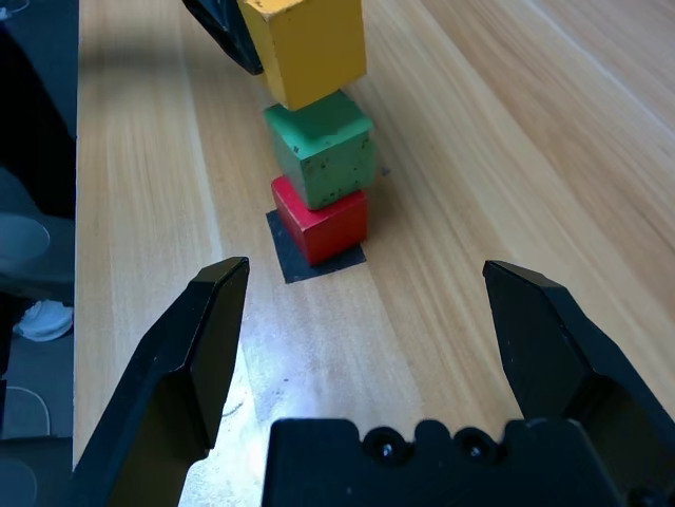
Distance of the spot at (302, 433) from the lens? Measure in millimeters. 61mm
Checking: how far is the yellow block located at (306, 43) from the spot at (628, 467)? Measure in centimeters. 15.7cm
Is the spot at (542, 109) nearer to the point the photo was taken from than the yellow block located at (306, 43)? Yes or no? no
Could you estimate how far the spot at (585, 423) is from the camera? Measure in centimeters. 8.6cm
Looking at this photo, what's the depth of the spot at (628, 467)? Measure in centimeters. 7.5cm
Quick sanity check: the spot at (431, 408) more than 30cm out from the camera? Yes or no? no
